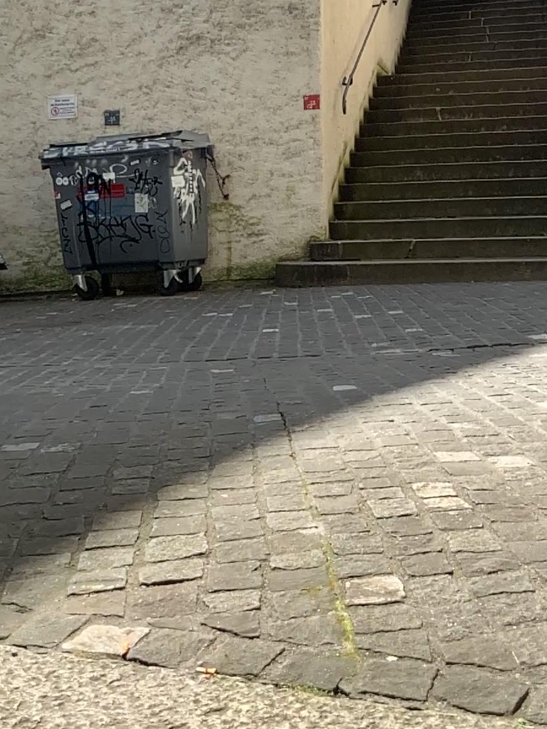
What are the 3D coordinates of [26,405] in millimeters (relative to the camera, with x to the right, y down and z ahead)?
(-775, 128, 3330)

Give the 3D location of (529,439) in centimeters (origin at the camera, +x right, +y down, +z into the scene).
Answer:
(63, 19, 252)

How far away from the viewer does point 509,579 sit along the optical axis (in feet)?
5.46

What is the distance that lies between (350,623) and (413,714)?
0.91ft

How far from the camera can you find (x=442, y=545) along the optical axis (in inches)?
72.1

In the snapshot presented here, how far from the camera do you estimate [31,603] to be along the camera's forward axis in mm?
1706

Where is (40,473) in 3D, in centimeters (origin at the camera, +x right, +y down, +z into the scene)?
(-54, 25, 246)

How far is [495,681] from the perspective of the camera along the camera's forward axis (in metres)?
1.34

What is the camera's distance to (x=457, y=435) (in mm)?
2603

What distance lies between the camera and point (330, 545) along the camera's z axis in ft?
6.12

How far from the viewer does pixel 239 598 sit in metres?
1.67

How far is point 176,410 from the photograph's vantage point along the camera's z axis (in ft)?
10.3

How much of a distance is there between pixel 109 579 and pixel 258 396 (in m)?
1.56

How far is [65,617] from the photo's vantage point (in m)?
1.64
